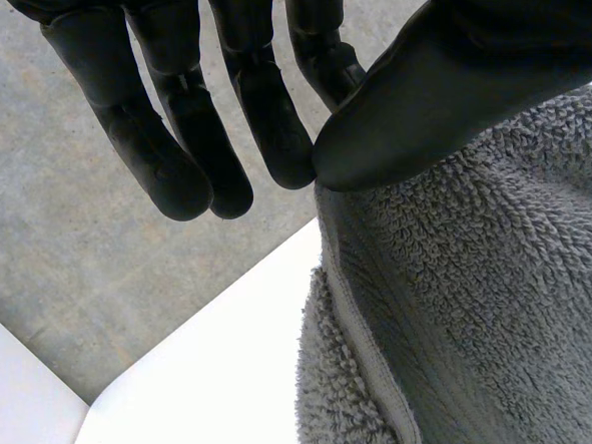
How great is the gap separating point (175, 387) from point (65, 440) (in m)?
0.182

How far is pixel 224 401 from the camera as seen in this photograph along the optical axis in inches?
16.04

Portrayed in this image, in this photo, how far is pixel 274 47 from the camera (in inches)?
25.97

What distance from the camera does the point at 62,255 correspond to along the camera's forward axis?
60.6 centimetres

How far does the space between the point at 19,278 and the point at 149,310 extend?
0.197 metres

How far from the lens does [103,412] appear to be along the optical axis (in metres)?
0.564

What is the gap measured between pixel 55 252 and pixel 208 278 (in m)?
0.238

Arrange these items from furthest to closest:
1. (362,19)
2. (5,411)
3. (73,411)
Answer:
(362,19), (73,411), (5,411)

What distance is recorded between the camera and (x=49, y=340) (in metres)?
0.615

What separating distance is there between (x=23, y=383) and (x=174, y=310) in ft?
0.733

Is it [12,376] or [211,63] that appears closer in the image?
[12,376]

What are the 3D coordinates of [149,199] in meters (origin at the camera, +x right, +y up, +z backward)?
(-0.235, 0.035, -0.630)

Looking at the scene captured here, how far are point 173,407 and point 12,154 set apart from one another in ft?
1.421

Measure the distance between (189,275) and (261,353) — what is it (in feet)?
0.882

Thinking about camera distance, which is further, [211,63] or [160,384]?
[211,63]

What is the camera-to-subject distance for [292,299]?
19.49 inches

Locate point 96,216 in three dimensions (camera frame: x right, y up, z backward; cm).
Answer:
(-31.2, 0.8, -61.3)

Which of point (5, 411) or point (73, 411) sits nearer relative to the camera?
point (5, 411)

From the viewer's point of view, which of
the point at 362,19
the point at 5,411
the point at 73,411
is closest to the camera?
the point at 5,411

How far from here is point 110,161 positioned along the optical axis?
60.9cm

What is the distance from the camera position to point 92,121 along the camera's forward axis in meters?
0.595

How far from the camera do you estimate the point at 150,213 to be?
24.93 inches

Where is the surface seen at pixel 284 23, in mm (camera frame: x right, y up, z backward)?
(-19, 333, -655)
